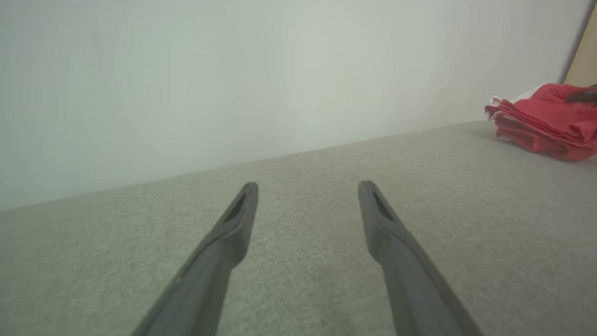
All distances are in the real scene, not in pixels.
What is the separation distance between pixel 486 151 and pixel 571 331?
0.942 feet

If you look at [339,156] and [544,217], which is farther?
[339,156]

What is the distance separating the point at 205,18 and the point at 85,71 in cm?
17.0

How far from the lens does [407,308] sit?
0.062 m

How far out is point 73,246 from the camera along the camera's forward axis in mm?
160

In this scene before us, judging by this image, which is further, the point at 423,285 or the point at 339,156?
the point at 339,156

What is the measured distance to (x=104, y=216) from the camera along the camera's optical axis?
192mm

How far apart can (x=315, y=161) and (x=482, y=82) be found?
0.721m

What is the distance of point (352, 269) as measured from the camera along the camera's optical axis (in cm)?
14.5

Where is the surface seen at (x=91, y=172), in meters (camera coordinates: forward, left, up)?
(0.355, 0.301, -0.007)

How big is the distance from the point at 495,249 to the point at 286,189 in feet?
0.542

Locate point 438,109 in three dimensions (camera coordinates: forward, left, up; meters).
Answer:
(0.669, -0.390, 0.163)

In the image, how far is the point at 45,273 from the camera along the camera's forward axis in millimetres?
139

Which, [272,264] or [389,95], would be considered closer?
[272,264]

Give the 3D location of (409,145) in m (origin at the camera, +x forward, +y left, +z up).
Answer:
(0.366, -0.168, 0.034)

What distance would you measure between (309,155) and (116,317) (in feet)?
0.801

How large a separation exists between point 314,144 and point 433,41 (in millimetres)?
384

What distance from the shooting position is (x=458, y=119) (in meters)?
0.722

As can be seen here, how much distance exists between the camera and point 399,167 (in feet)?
0.927

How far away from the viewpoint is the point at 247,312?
12.1cm

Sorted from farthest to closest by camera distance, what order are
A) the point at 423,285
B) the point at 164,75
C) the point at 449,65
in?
the point at 449,65
the point at 164,75
the point at 423,285

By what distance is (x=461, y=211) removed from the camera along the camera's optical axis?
0.656 ft

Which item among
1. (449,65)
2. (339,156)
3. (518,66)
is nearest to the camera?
(339,156)
